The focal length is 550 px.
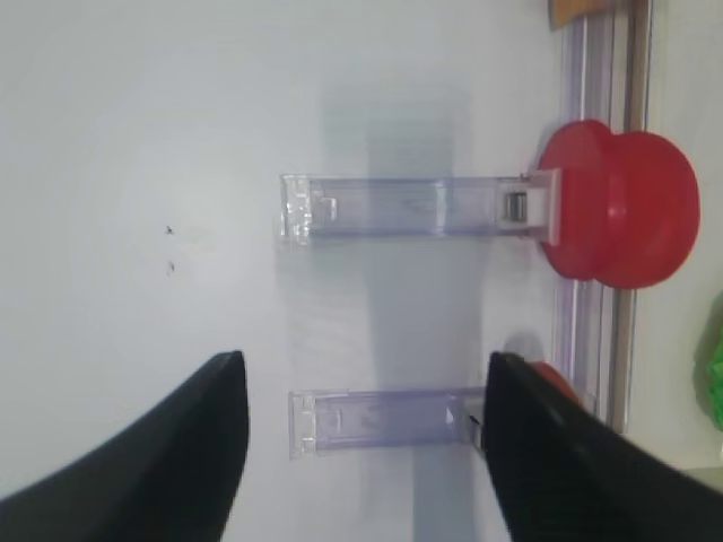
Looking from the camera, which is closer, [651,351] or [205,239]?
[205,239]

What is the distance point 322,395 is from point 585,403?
0.540ft

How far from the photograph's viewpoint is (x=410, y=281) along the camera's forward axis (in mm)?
328

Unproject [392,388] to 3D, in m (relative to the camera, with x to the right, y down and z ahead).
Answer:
(0.018, 0.086, 0.334)

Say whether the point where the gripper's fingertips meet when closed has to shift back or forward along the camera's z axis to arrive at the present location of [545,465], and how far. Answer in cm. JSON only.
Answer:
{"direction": "back", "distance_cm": 3.5}

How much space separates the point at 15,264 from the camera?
0.304 meters

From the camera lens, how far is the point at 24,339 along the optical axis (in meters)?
0.309

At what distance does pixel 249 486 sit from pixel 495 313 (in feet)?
0.591

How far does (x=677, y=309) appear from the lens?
34.8 cm

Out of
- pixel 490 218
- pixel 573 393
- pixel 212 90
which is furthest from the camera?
pixel 490 218

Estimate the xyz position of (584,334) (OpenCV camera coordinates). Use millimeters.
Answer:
(137, 55, 343)

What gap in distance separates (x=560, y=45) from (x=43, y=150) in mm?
291

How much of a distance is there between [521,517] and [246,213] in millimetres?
244

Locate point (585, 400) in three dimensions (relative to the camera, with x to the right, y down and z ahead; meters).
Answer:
(0.139, 0.096, 0.348)

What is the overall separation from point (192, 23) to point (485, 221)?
0.644 ft

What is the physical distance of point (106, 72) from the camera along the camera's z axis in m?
0.297

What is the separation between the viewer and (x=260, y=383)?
32.5 centimetres

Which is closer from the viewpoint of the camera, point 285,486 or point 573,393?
point 573,393

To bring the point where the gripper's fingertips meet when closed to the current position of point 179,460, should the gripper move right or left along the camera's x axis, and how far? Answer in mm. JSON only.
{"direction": "left", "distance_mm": 28}

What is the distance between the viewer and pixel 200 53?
301mm

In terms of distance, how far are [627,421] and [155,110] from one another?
1.112 ft

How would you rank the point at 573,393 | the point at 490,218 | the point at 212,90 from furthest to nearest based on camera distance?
the point at 490,218 > the point at 212,90 > the point at 573,393

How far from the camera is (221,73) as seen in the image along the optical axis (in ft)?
0.994

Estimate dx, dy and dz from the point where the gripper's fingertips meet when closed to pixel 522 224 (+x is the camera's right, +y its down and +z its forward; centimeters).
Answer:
(8.3, -4.0, 17.1)

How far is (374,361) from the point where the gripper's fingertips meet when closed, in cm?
21.4

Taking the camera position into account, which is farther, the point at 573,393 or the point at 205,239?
the point at 205,239

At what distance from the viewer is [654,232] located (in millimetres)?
261
